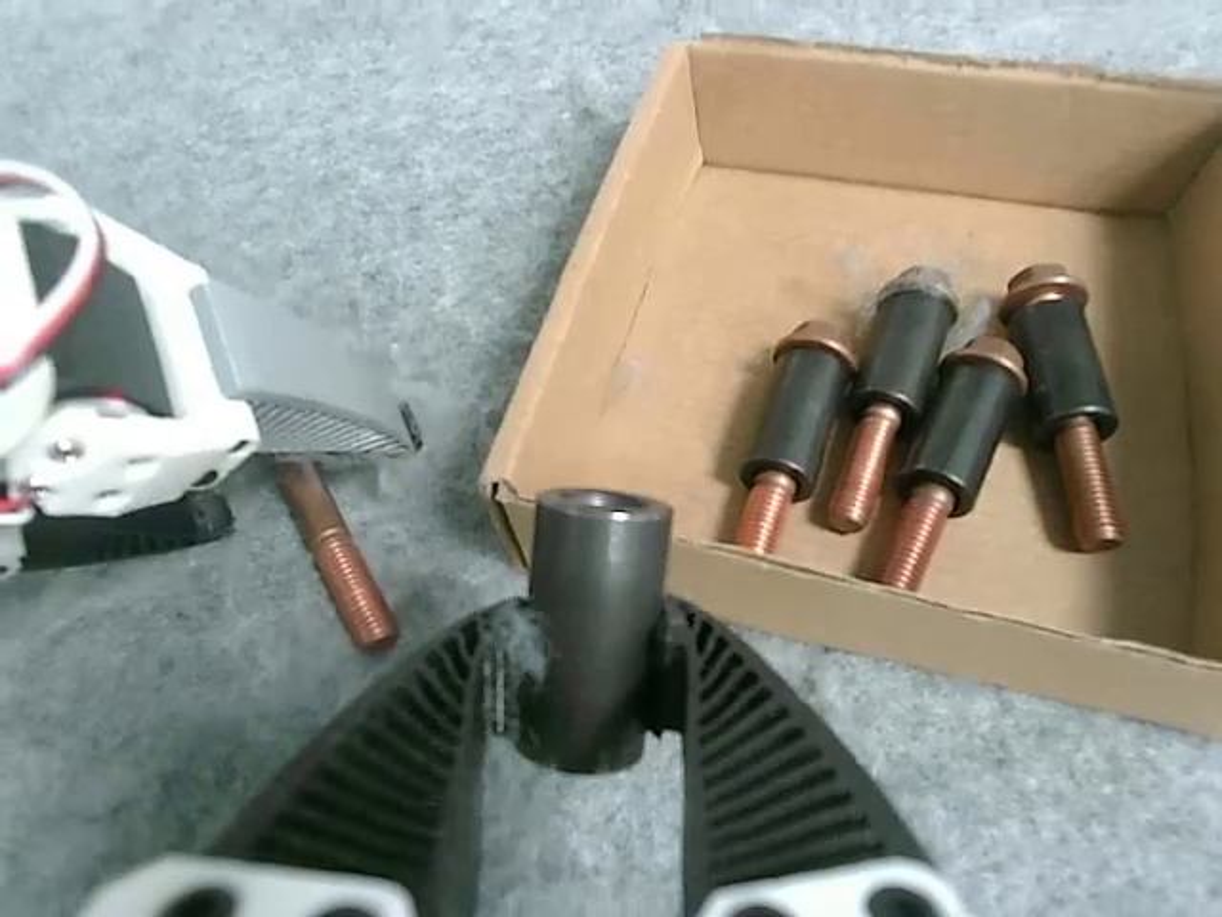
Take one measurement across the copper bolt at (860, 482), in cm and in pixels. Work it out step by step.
True size ≈ 3.2 cm
Opposite edges: (844, 531), (886, 404)
Size in the image = √((886 − 844)² + (531 − 404)²) = 134 px
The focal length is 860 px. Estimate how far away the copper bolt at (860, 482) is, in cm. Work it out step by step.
Depth = focal length × true size ÷ size in the image = 860 × 3.2 ÷ 134 = 20.5 cm
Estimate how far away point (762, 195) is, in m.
0.257
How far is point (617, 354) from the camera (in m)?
0.223
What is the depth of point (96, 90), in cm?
31.9
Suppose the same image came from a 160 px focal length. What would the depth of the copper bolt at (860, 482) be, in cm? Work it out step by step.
Depth = focal length × true size ÷ size in the image = 160 × 3.2 ÷ 134 = 3.8 cm
